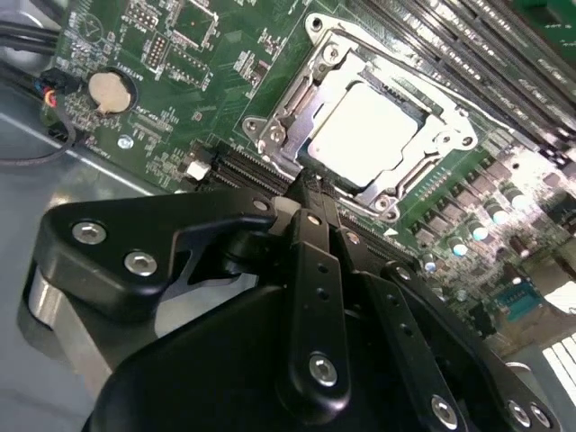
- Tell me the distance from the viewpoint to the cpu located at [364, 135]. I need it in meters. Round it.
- 0.17 m
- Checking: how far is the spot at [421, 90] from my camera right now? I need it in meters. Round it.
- 0.17 m
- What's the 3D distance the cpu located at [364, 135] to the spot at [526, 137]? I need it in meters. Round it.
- 0.08 m
